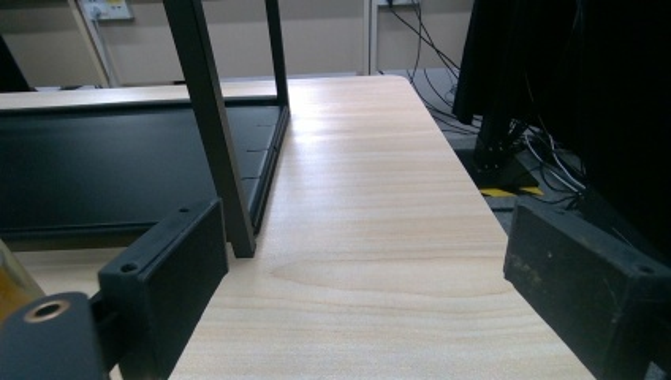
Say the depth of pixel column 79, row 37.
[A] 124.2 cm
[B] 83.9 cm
[A]
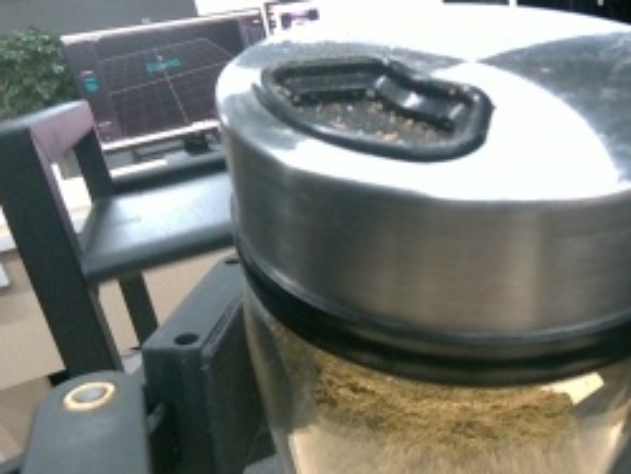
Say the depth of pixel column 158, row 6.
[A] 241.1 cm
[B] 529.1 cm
[B]
